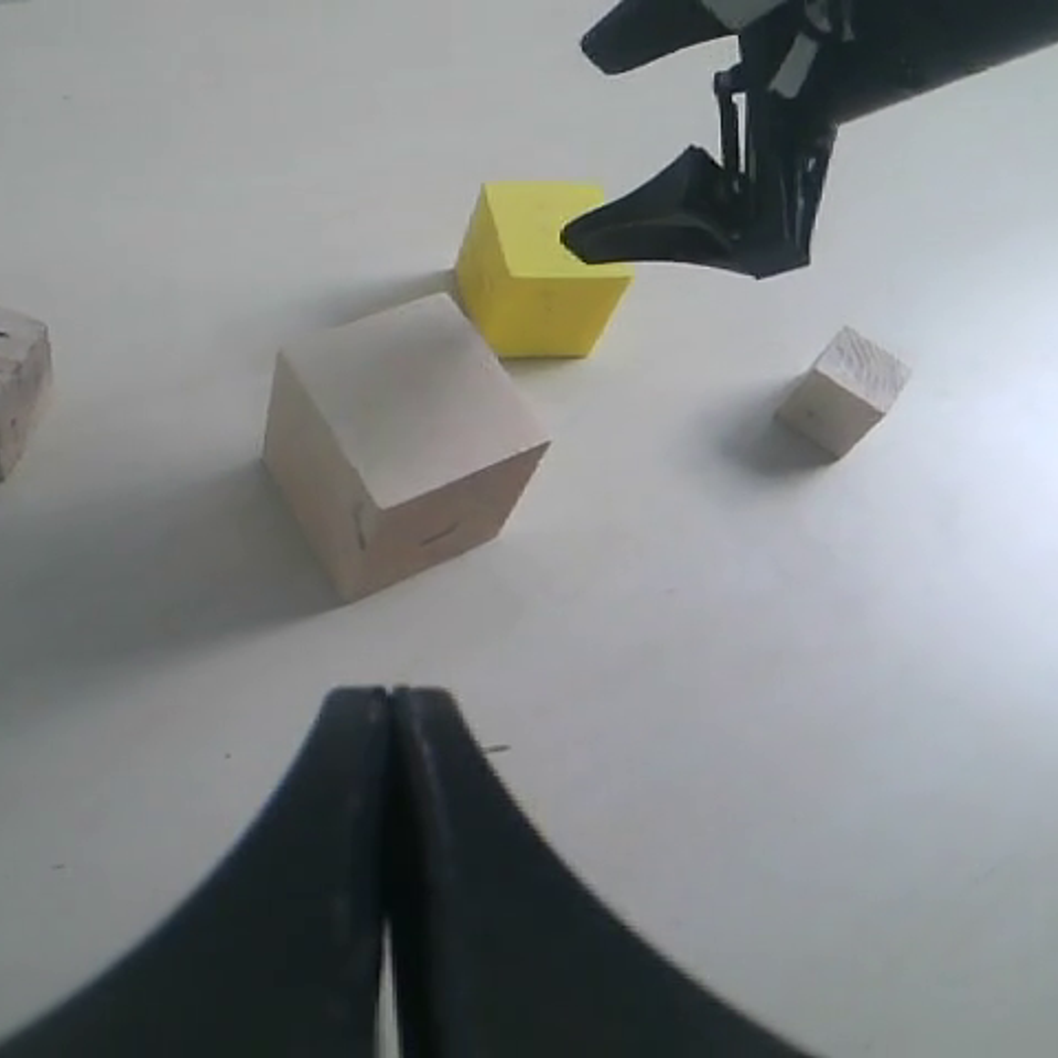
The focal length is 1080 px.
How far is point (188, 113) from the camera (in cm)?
58.6
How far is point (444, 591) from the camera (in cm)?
46.1
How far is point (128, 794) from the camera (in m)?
0.393
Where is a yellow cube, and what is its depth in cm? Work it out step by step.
Location: (536, 303)
Edge pixels: (457, 271), (631, 271)
Apparent size = 631 - 457 = 174 px
Real size ~ 8.8 cm
Distance from the camera = focal length * real size / apparent size = 1080 * 8.8 / 174 = 54.6 cm
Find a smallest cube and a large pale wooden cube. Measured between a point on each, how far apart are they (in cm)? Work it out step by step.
Smallest cube: at (845, 395), depth ~ 51.2 cm
Large pale wooden cube: at (404, 441), depth ~ 39.9 cm
Gap in the image plane ~ 21.0 cm
Depth gap = 51.2 - 39.9 = 11.3 cm
Distance = sqrt(gap in the image plane**2 + depth gap**2) = sqrt(21.0**2 + 11.3**2) = 23.8 cm
